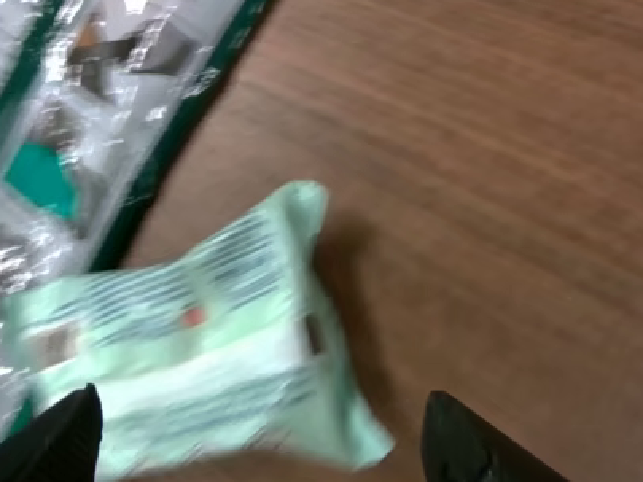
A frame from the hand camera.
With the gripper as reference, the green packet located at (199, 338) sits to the left.
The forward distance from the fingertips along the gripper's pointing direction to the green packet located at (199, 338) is 4.8 centimeters.
